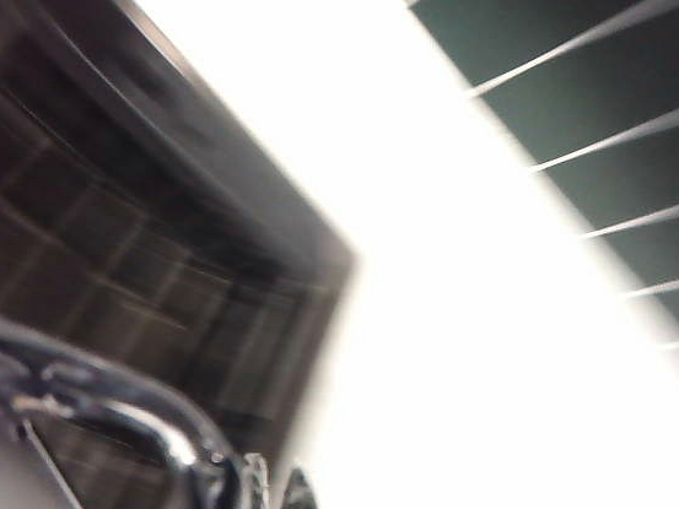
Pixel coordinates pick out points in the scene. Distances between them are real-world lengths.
Straight-line distance, the spot at pixel (74, 439) to the spot at pixel (626, 409): 50 cm.
From the viewpoint of this photo, the spot at pixel (177, 128) is 28 cm away.
In camera coordinates, the spot at pixel (281, 436) has a depth of 27 cm.
Between the spot at pixel (209, 488) and the spot at pixel (203, 130), the object deeper in the scene is the spot at pixel (203, 130).
From the camera's viewpoint, the farther of the spot at pixel (74, 439) and the spot at pixel (626, 409) is the spot at pixel (626, 409).
The spot at pixel (361, 431) appears at a camera distance of 31 cm.
The spot at pixel (281, 436) lies at a distance from the spot at pixel (177, 128) of about 16 cm.
The actual distance between the spot at pixel (209, 488) and the spot at pixel (203, 130) is close to 22 cm.
